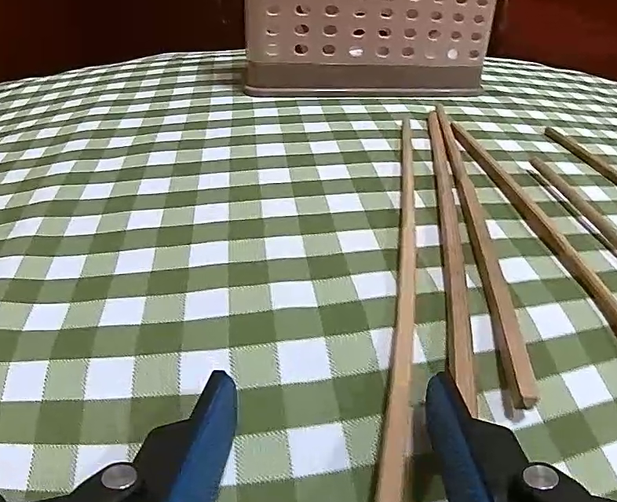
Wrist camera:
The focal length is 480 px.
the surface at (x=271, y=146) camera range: 26 centimetres
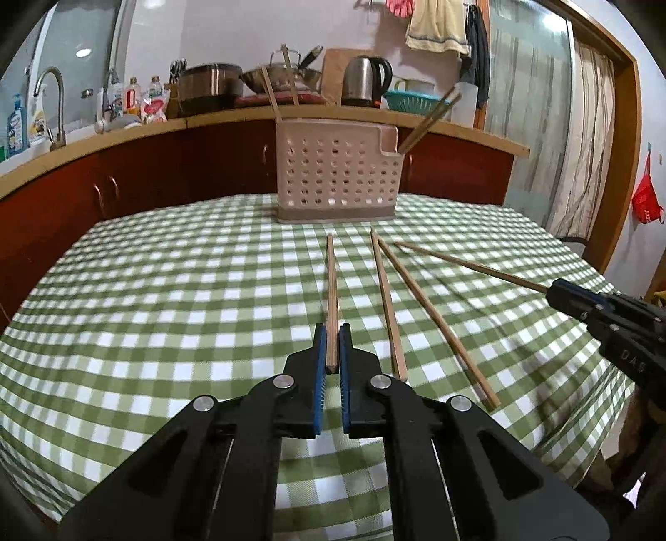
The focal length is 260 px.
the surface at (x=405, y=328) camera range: 20 centimetres
